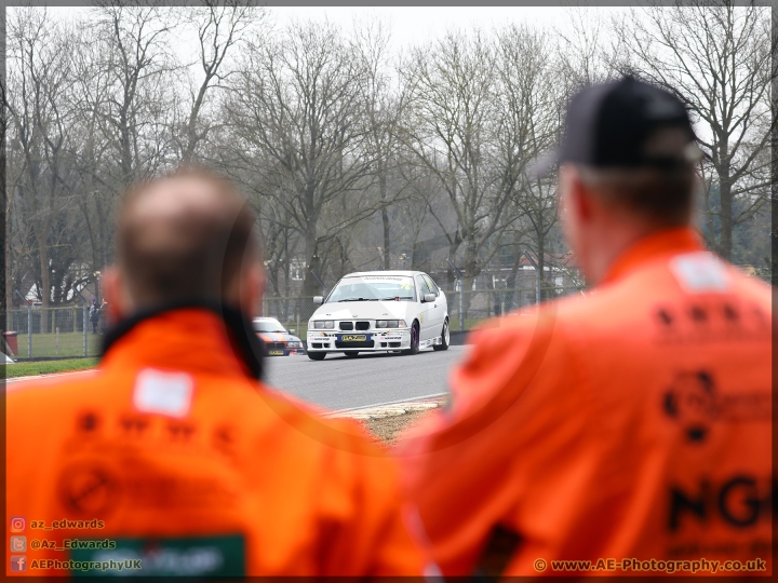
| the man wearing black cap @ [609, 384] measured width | 0.42 m |
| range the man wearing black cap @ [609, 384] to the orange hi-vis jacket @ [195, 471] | 0.56 m |
